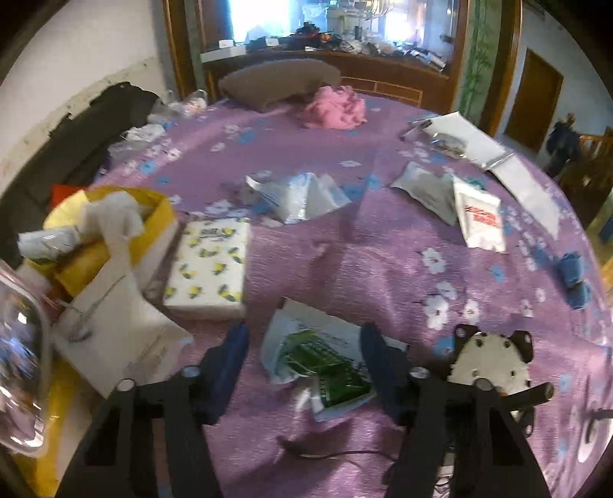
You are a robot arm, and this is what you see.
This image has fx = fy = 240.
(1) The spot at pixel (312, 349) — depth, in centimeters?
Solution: 11.4
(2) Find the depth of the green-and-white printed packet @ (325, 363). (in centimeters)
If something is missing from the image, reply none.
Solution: 10.8
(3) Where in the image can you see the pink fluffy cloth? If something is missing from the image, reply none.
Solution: (333, 107)
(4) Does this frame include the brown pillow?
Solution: yes
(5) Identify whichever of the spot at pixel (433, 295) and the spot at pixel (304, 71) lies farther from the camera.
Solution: spot at pixel (304, 71)
